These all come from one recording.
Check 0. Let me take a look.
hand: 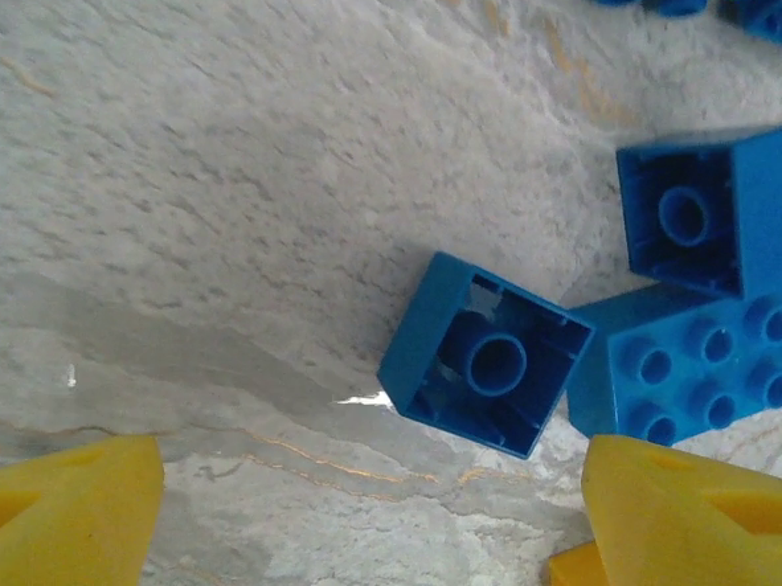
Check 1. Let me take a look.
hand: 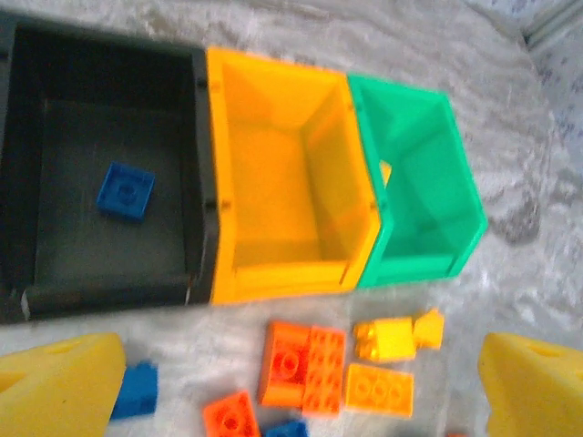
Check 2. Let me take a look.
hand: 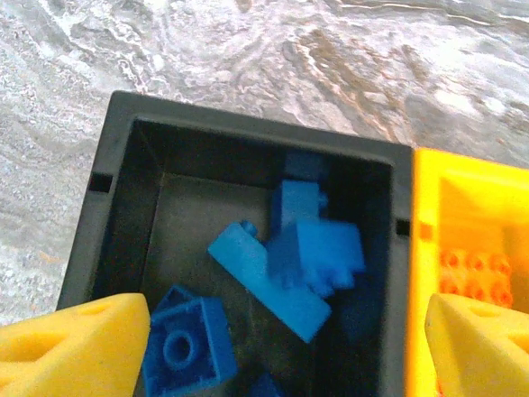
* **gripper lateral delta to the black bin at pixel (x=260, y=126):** 0.4 inches left
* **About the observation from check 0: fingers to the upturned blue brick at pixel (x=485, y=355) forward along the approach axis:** 1.0 inches
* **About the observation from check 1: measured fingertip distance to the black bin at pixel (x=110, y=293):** 6.8 inches
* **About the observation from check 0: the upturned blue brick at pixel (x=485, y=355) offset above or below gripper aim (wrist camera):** 0.3 inches up
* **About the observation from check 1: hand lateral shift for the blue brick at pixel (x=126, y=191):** 5.0 inches left
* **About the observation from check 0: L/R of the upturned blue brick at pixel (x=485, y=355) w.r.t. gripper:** right
